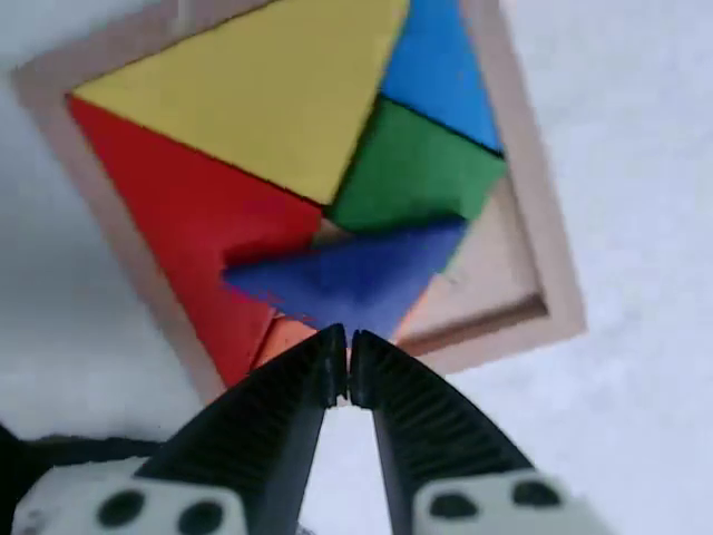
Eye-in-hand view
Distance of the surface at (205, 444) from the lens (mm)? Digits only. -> 88
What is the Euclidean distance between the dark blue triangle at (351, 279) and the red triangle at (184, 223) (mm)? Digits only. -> 47
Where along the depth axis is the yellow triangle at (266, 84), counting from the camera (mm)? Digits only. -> 123
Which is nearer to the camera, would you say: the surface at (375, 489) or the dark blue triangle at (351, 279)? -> dark blue triangle at (351, 279)
